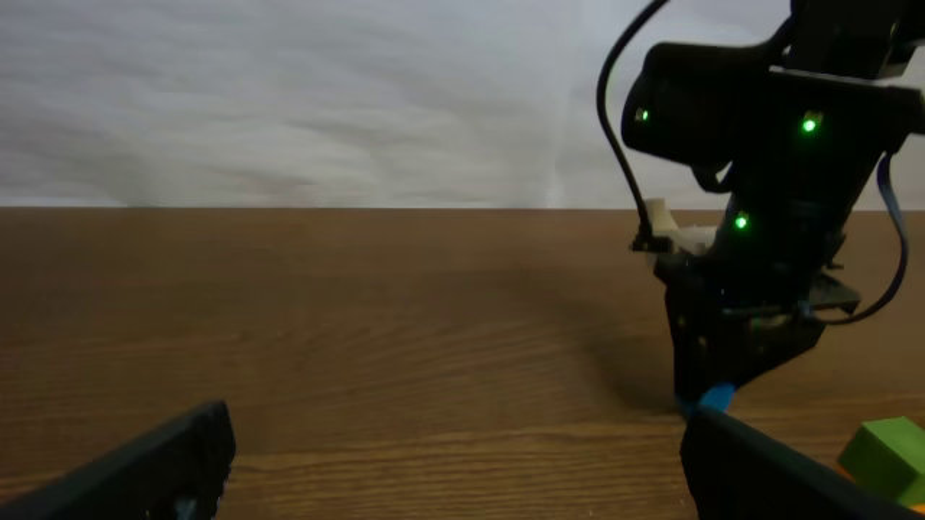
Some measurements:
For the tool to point directly at the green cube at pixel (x=893, y=457), does it move up or down in the camera picture? Reply in plain English. Answer: Down, toward the green cube at pixel (x=893, y=457).
Along the direction of approach, how far does the green cube at pixel (x=893, y=457) lie ahead of the tips in millimetres? Reply in plain English. Answer: Looks like 96 mm.
How much lateral travel brings the tool tip in line with the green cube at pixel (x=893, y=457) in millimetres? Reply in plain English. Answer: 200 mm right, approximately.
